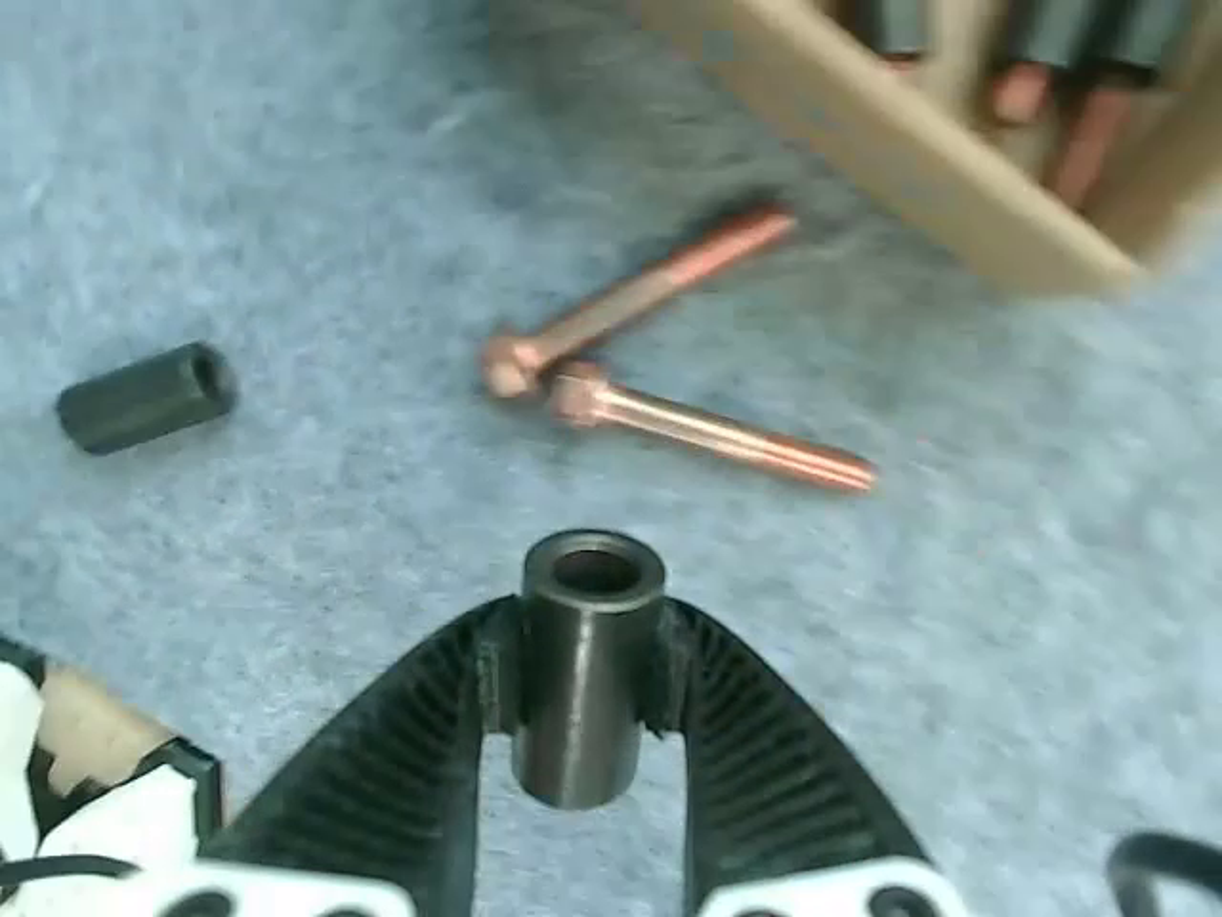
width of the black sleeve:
27 millimeters
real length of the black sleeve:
39 millimeters
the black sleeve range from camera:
112 millimeters
